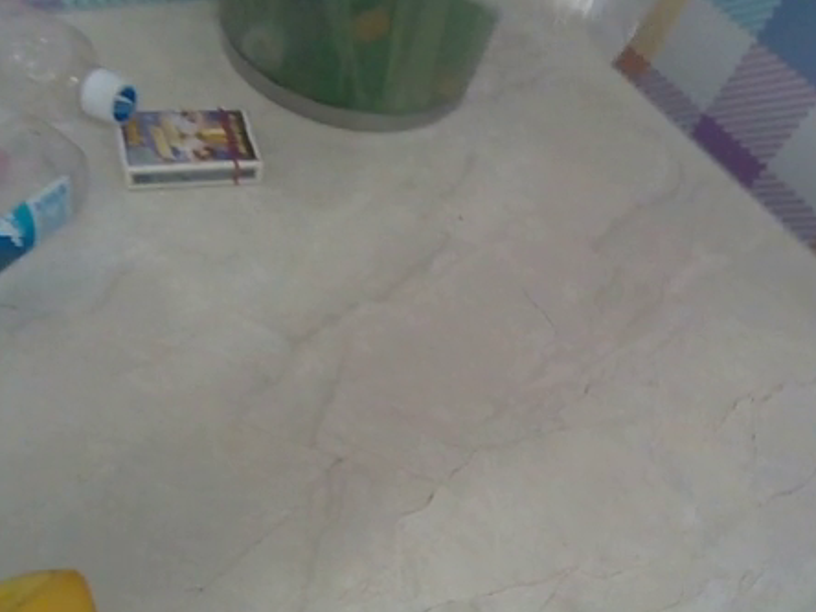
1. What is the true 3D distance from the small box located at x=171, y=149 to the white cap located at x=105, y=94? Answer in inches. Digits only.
2.0
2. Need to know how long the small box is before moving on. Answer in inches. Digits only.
3.4
